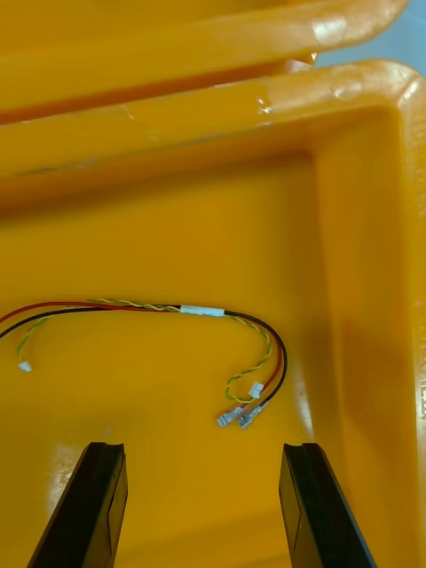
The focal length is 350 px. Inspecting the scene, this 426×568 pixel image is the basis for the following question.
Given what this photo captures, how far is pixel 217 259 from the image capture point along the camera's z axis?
194 mm

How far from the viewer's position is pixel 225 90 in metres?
0.12

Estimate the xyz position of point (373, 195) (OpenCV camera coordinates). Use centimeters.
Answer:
(7.1, -3.7, 14.8)

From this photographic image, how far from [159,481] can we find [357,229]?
0.623 ft

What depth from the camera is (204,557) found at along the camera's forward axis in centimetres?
23.8

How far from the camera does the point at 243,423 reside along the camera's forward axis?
21.4cm

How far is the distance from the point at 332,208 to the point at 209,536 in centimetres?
22.7

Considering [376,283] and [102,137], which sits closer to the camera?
[102,137]

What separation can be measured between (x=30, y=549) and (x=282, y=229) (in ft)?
0.83

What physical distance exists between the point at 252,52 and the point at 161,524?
0.27 meters

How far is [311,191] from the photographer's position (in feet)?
0.63

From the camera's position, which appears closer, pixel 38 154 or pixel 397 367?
pixel 38 154

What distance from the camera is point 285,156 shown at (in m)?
0.18

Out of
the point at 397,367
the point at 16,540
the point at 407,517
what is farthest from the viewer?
the point at 16,540

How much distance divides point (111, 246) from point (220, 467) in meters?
0.15

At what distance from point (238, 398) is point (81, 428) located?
9.5cm

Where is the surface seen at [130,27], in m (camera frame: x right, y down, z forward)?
(-0.036, -0.121, 0.163)

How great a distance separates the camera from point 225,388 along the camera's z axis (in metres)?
0.21

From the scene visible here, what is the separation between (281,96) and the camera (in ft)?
0.39

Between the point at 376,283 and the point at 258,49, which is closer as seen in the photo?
the point at 258,49

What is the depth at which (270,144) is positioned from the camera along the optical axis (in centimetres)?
15.6

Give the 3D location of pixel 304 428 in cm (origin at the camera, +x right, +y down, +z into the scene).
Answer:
(6.4, 9.3, 22.5)

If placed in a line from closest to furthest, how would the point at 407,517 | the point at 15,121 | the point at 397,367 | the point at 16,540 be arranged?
the point at 15,121 → the point at 397,367 → the point at 407,517 → the point at 16,540
